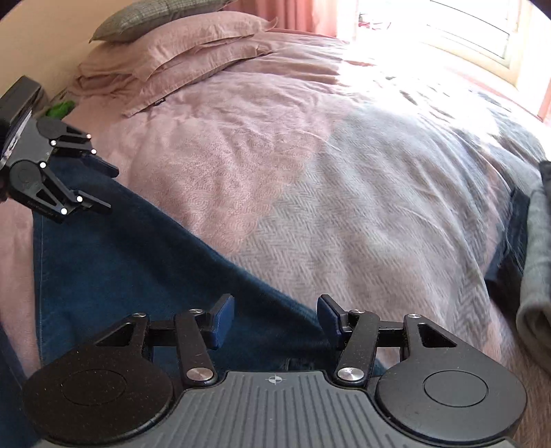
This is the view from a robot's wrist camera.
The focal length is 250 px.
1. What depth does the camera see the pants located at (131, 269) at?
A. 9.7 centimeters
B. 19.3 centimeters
B. 19.3 centimeters
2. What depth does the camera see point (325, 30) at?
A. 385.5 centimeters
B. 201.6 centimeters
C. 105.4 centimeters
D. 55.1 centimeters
C. 105.4 centimeters
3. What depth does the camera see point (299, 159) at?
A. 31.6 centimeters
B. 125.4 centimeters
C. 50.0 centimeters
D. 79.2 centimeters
A. 31.6 centimeters
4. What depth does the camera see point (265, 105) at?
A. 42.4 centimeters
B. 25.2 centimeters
A. 42.4 centimeters
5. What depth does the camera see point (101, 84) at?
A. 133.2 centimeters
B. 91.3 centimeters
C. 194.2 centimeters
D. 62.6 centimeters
D. 62.6 centimeters
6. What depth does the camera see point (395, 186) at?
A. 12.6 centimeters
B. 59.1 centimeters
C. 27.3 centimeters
C. 27.3 centimeters
